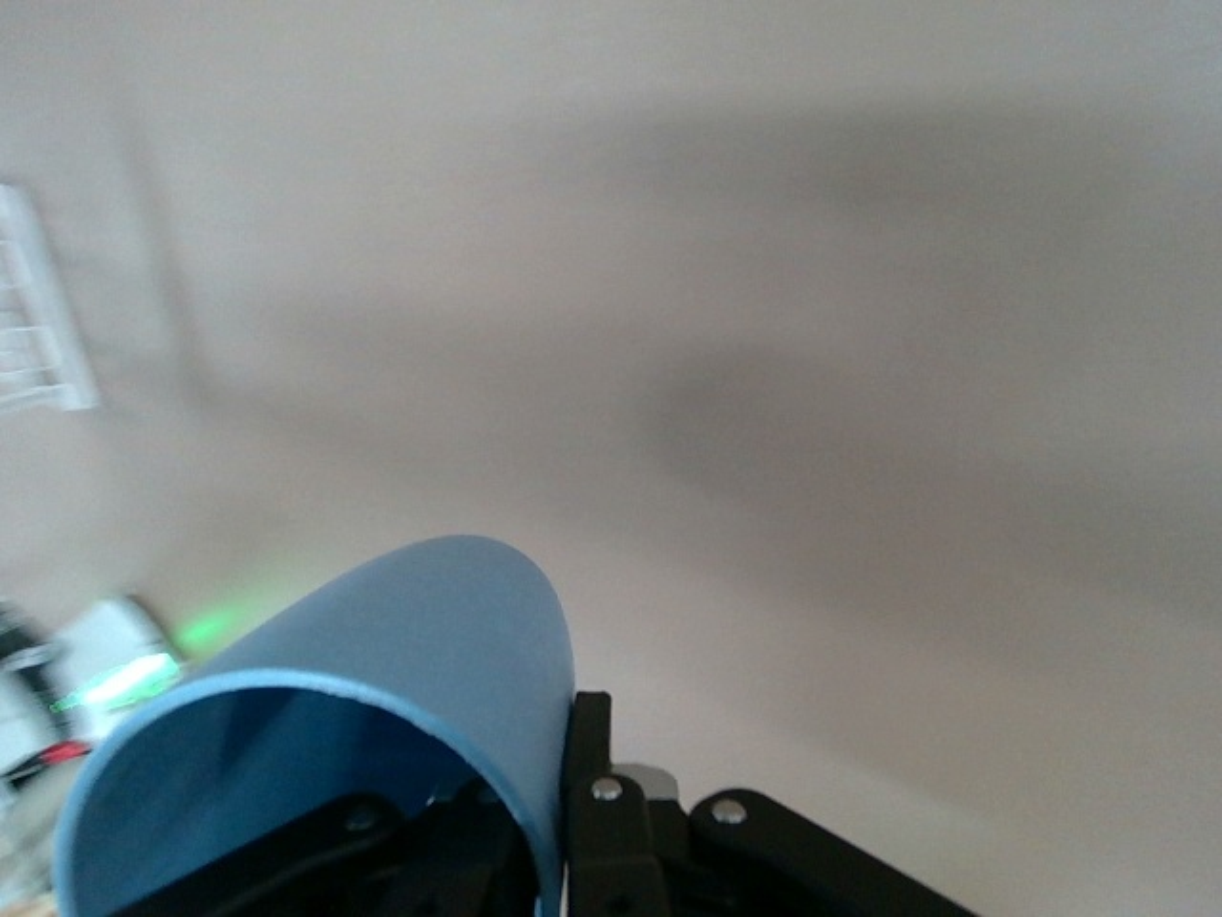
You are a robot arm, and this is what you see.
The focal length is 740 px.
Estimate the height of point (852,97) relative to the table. About 0.0 cm.
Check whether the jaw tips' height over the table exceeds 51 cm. Nope.
